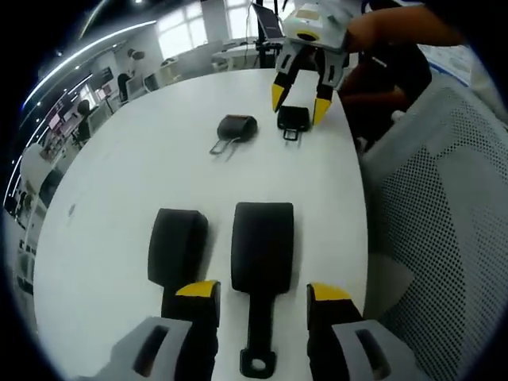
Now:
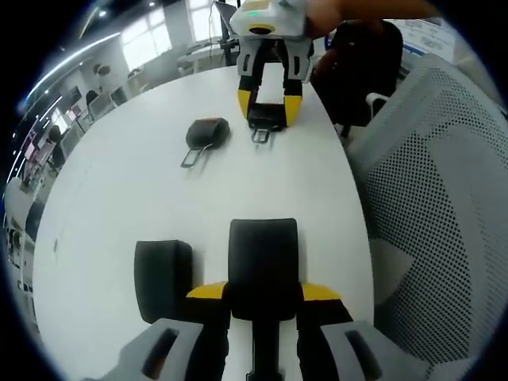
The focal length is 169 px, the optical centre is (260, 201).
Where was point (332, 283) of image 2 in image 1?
[328, 274]
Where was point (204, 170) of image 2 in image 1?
[230, 159]
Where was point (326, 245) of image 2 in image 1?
[328, 238]
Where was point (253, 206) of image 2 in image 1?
[268, 195]
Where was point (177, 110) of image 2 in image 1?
[210, 103]
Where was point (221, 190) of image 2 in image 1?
[242, 178]
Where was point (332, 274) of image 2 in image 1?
[329, 265]
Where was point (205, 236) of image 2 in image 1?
[221, 214]
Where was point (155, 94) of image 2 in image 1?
[190, 86]
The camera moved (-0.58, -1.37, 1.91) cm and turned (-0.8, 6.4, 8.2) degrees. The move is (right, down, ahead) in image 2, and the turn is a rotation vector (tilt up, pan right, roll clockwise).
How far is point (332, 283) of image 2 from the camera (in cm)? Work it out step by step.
In image 1: (328, 274)
Lens distortion: too large to triangulate
Estimated depth: about 11.8 cm
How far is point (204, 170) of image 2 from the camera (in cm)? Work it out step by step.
In image 1: (230, 159)
Lens distortion: small
Corrected for the turn = (230, 159) rotated by (0.8, -6.4, -8.2) degrees = (204, 161)
Shift in y = 161 - 170 = -9 px, too small to triangulate
Estimated depth: about 18.3 cm
